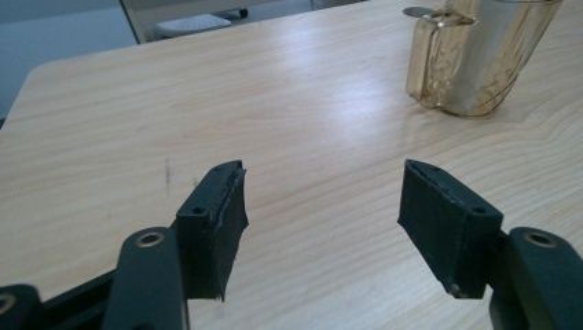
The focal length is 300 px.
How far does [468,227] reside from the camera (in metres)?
0.07

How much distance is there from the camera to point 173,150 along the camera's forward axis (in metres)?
0.26

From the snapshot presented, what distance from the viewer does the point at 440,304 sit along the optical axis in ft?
0.53

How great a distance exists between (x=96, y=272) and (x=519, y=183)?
0.29 meters

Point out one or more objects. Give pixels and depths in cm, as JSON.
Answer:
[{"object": "cup", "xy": [481, 58], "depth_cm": 23.5}]

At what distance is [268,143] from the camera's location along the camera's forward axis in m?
0.26

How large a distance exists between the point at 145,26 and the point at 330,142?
1.26 m

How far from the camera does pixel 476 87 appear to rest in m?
0.25

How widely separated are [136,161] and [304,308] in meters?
0.18

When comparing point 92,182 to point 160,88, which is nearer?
point 92,182

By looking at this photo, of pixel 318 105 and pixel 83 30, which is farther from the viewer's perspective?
pixel 83 30

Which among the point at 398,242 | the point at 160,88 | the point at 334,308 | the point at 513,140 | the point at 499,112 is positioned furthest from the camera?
the point at 160,88

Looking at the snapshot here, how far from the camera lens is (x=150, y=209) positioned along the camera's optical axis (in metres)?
0.21

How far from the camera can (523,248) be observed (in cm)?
6.1

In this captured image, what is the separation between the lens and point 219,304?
167mm

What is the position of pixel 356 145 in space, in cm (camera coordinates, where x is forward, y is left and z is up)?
(25.4, -5.7, 1.6)

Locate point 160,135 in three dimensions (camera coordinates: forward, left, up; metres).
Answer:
(0.275, 0.120, 0.027)

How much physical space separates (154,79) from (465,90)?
0.33 metres
